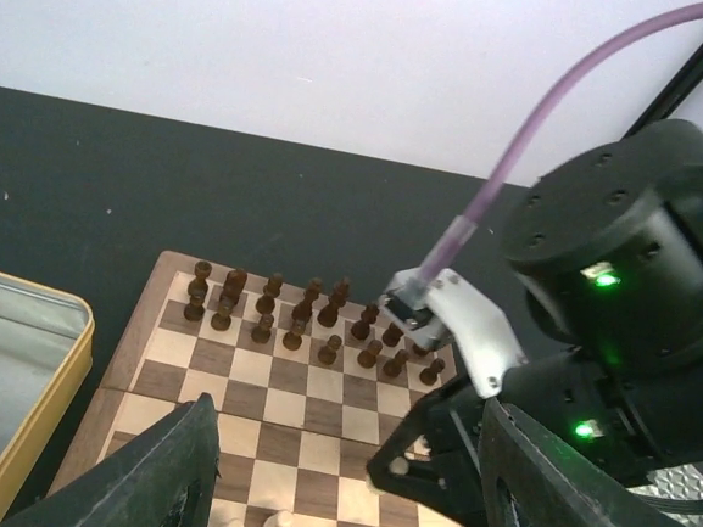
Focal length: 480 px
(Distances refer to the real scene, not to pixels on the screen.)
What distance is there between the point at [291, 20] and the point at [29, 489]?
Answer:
554 mm
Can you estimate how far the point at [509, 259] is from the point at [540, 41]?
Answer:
681 mm
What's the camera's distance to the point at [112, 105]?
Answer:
613 mm
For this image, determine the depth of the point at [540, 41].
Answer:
712 mm
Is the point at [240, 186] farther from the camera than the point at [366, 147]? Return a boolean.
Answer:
False
